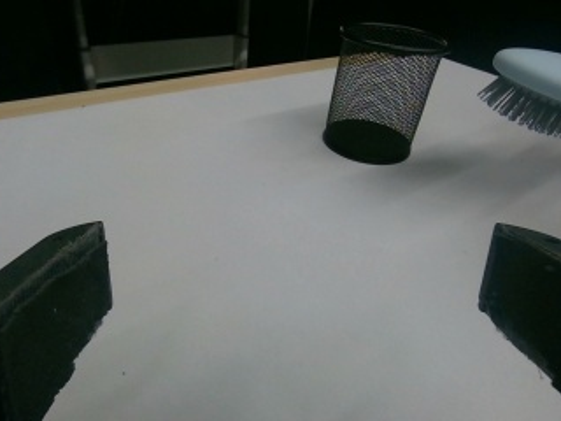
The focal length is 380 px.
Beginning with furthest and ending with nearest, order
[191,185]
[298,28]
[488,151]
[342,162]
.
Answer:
[298,28] > [488,151] > [342,162] > [191,185]

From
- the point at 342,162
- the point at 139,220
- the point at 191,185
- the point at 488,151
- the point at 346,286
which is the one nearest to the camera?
the point at 346,286

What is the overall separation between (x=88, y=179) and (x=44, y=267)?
9.45 inches

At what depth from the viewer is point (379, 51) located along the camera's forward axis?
29.0cm

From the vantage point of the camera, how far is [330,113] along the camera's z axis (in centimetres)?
35.2

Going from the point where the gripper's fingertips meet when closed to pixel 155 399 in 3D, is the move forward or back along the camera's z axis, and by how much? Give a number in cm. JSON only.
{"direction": "forward", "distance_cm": 4.5}

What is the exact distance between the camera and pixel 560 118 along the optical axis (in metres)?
0.277

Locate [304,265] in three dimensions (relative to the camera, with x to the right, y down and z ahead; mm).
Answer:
(14, 34, 233)

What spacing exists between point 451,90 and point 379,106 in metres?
0.285

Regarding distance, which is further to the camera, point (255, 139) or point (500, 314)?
point (255, 139)

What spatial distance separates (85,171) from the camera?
0.936 ft

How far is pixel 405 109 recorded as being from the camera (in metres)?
0.316

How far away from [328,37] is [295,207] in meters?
1.601

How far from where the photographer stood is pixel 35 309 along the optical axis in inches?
2.35

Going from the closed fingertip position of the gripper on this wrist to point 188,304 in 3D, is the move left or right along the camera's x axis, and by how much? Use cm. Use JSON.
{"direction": "left", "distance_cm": 5.3}

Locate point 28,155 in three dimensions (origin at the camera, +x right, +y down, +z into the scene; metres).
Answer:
(-0.202, -0.044, 0.293)

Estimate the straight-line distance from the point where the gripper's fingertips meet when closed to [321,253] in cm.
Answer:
13.3

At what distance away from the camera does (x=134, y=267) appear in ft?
0.708

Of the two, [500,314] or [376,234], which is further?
[376,234]

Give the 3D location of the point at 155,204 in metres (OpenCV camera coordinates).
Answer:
(-0.088, -0.004, 0.263)

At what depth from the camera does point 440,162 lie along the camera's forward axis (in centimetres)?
36.4

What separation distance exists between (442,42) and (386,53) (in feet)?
0.206

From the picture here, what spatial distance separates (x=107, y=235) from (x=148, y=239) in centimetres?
2.6

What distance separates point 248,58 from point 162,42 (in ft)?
1.488

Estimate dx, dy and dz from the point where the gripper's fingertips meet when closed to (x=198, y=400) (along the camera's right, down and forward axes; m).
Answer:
(-0.039, 0.074, 0.047)

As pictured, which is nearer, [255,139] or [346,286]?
[346,286]

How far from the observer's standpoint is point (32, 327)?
0.059 metres
